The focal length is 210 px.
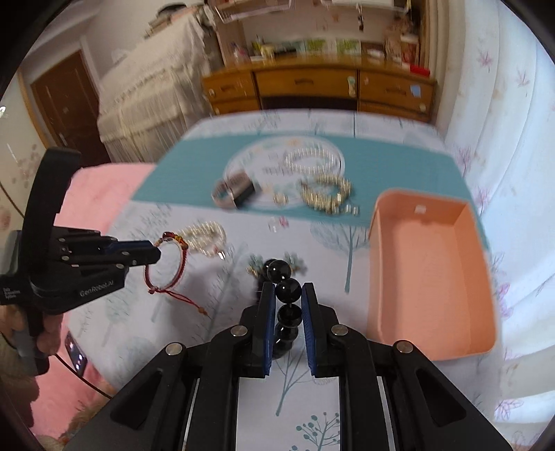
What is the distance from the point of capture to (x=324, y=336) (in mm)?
77

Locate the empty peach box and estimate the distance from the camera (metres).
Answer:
(430, 278), 0.196 metres

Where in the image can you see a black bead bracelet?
(288,290)

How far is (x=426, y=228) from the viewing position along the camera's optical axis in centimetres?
23.1

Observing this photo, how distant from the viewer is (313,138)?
0.385m

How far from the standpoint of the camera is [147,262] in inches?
7.20

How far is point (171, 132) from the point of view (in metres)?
1.151

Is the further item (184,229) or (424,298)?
(184,229)

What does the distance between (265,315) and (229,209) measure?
230mm

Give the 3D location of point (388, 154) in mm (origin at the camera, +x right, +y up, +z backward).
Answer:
(185, 152, -331)

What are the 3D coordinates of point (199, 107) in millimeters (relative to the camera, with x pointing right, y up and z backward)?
(-541, 821, -1072)

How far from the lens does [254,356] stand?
2.82 inches

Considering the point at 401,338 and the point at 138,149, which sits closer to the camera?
the point at 401,338

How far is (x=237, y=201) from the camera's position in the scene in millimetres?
287

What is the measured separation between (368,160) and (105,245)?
1.281 feet

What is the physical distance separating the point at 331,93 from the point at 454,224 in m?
0.868

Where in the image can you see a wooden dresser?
(312, 87)

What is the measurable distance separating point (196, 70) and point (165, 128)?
44.5cm

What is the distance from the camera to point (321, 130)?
0.402 metres

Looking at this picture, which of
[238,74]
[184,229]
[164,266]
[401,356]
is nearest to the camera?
[401,356]
